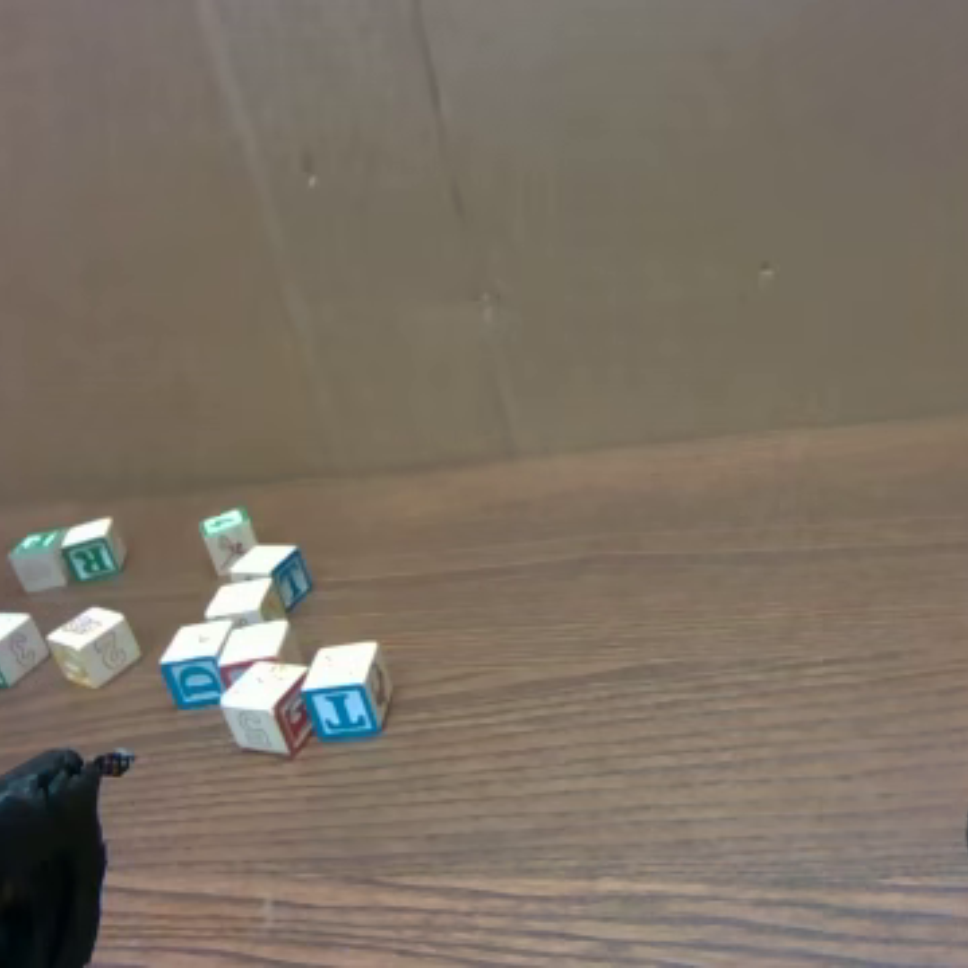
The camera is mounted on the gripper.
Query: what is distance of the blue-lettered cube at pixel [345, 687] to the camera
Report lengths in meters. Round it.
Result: 0.38m
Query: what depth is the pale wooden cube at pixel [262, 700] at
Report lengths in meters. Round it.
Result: 0.39m
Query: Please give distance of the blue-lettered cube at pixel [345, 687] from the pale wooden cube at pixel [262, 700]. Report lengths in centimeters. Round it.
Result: 4cm
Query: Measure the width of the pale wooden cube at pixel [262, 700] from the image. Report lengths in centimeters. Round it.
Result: 4cm
